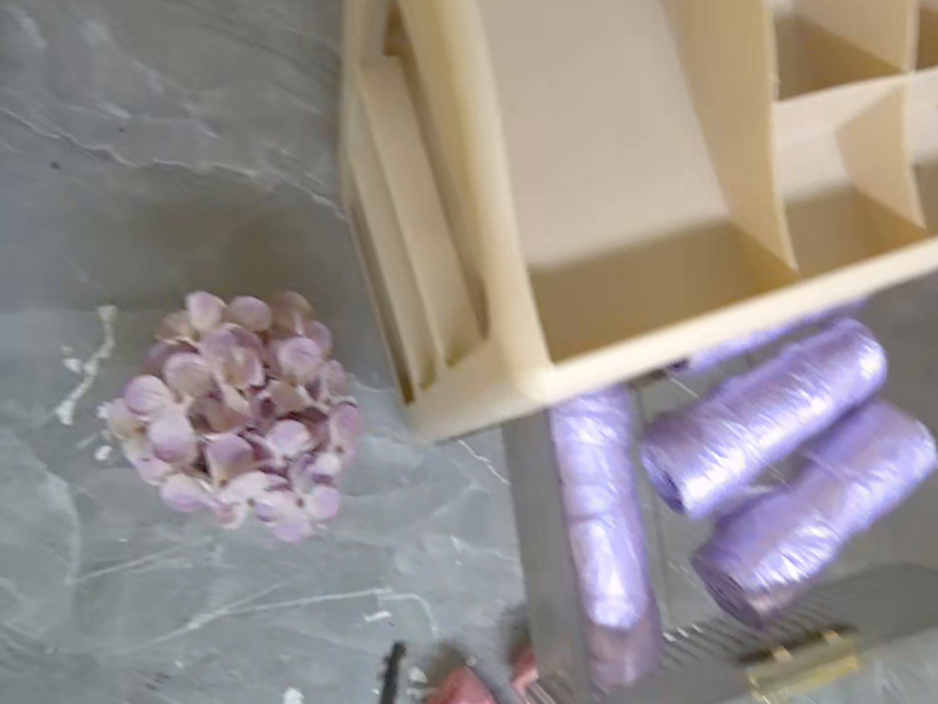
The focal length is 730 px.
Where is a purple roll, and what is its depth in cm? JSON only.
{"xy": [779, 539], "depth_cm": 27.0}
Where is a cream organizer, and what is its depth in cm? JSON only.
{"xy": [700, 2], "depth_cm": 21.8}
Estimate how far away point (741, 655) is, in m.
0.26
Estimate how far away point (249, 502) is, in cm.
30.7
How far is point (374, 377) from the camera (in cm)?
42.1
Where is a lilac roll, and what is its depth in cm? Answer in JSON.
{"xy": [591, 421], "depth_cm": 24.7}
